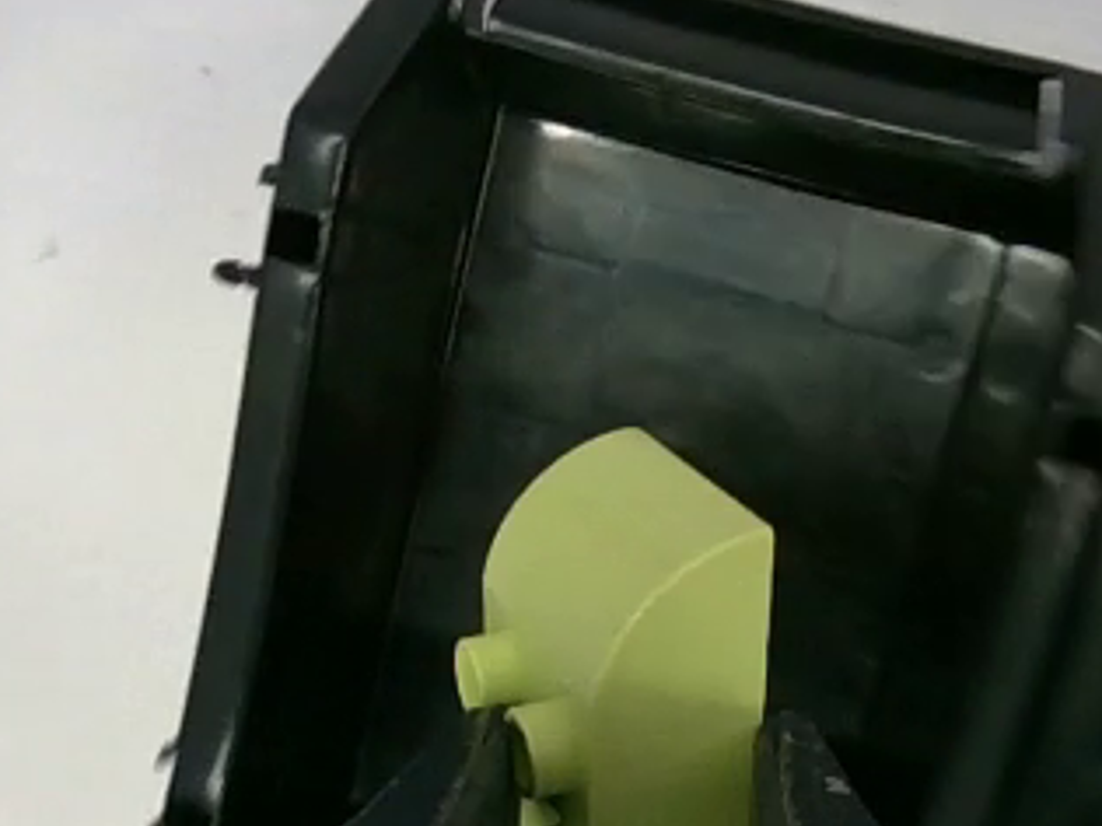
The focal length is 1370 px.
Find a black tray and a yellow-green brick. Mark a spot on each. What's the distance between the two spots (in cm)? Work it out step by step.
Black tray: at (757, 36), depth ~ 22.3 cm
Yellow-green brick: at (638, 645), depth ~ 13.3 cm
Offset in the image plane ~ 9.7 cm
Depth offset = 22.3 - 13.3 = 9.0 cm
Distance = sqrt(offset in the image plane**2 + depth offset**2) = sqrt(9.7**2 + 9.0**2) = 13.2 cm
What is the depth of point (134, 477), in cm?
28.1
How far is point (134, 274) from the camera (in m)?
0.27
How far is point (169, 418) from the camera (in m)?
0.28
